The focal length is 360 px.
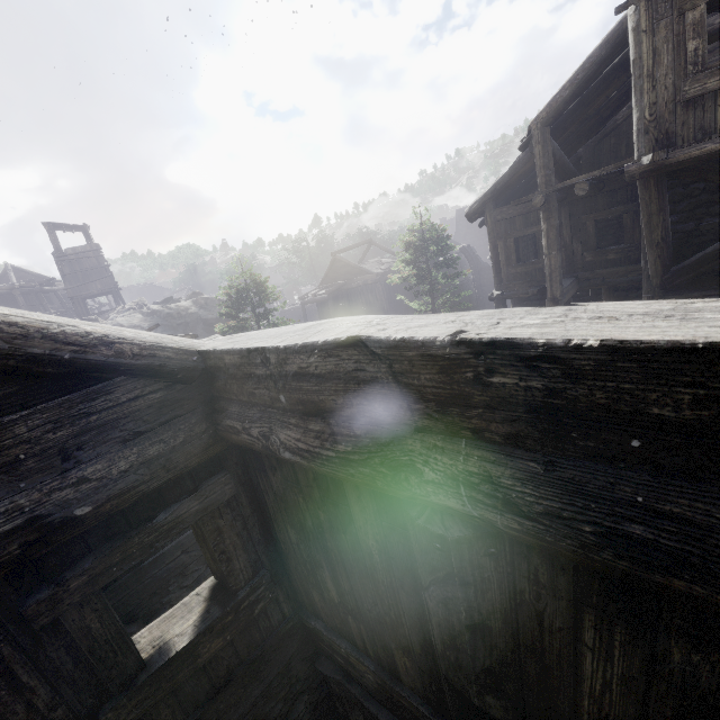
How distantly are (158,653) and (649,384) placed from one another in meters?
3.71

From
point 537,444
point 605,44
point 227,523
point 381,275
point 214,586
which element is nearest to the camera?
point 537,444

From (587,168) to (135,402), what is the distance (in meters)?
17.6

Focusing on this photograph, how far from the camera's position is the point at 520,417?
1.11 metres

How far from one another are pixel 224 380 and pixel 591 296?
17.8 m

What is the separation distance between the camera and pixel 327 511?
2.38 meters

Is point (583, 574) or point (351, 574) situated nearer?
point (583, 574)

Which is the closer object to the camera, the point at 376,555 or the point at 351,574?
the point at 376,555

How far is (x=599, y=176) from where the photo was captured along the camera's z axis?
8547 mm

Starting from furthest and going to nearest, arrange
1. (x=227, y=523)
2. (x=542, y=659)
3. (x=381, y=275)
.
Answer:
1. (x=381, y=275)
2. (x=227, y=523)
3. (x=542, y=659)

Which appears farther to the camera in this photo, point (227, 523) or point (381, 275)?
point (381, 275)

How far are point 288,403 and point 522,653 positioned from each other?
5.43 feet

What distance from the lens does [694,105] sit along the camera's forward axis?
585cm

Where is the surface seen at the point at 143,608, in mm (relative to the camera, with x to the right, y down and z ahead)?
(-2825, 3235, 4695)

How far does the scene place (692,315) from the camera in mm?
911

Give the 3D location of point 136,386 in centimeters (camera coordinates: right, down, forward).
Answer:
(-145, 17, 234)

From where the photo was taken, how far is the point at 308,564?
3.06 meters

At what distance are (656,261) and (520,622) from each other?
915cm

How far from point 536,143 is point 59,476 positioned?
1129 centimetres

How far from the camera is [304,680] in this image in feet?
12.8

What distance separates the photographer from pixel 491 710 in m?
1.90

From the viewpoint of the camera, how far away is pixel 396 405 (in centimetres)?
142

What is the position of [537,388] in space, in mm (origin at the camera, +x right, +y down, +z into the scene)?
(510, 83, 1037)
